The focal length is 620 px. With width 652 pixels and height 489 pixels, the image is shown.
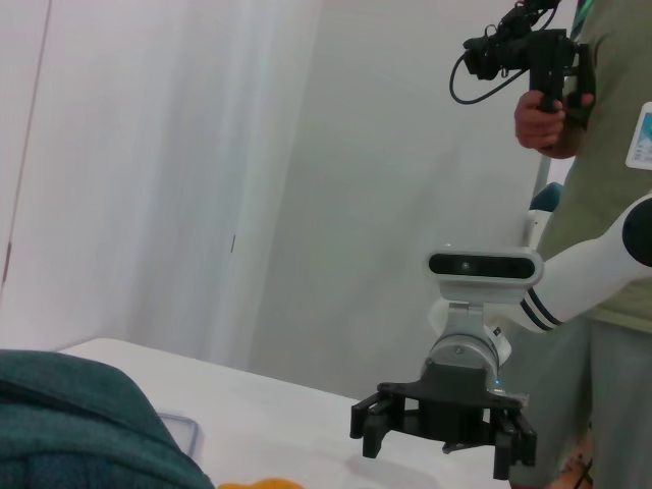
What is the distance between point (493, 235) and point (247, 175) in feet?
2.274

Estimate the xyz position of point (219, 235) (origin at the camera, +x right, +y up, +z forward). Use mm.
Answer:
(-204, 24, 1261)

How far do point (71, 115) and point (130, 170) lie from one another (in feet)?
0.537

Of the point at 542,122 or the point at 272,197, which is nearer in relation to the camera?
the point at 542,122

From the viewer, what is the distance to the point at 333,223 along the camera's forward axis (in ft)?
5.439

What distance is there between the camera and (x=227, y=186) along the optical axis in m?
1.247

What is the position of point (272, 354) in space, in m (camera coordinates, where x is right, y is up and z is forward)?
(-0.128, -0.289, 1.677)

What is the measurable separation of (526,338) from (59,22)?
793mm

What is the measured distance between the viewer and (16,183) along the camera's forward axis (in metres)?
0.646

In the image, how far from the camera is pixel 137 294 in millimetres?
969

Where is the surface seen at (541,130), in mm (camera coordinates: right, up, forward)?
(292, 154, 823)

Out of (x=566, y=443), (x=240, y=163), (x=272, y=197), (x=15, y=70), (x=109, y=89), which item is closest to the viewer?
(x=15, y=70)

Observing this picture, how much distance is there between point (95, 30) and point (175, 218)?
1.252 ft

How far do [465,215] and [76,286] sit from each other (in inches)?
43.34

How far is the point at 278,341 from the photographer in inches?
65.91

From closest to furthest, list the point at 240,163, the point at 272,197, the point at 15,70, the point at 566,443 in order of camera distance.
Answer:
the point at 15,70, the point at 566,443, the point at 240,163, the point at 272,197

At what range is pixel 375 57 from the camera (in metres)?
1.638

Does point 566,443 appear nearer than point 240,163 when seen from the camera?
Yes

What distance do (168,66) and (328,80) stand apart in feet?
2.633

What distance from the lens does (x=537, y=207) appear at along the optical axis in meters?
1.684

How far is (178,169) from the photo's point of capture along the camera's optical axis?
101.2cm

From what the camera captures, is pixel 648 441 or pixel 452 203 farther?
pixel 452 203

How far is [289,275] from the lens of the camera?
1666 mm
